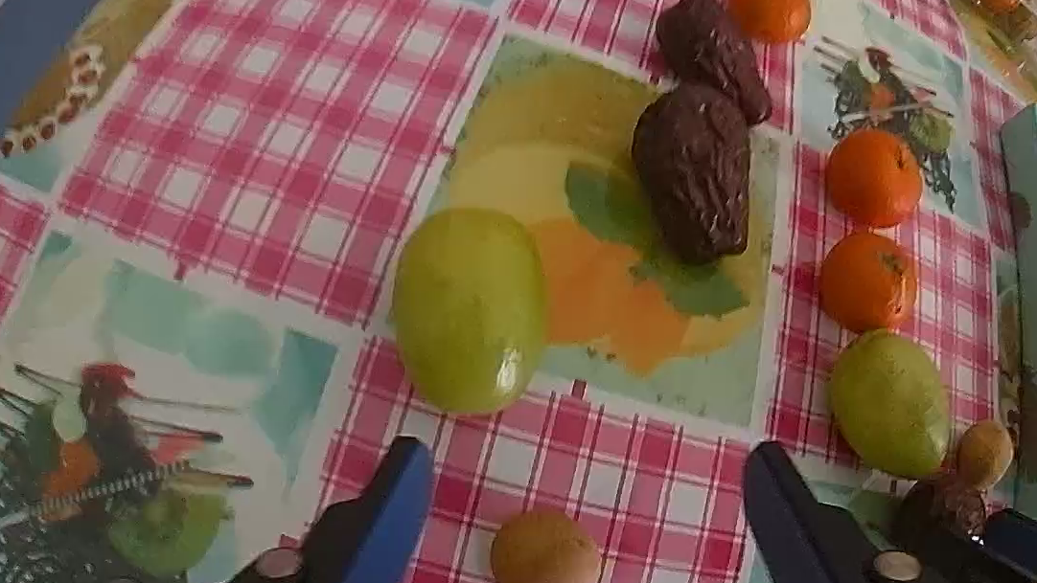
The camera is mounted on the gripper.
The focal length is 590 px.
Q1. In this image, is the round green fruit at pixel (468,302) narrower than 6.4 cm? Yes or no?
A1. Yes

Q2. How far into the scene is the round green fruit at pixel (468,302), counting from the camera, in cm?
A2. Roughly 13.1 cm

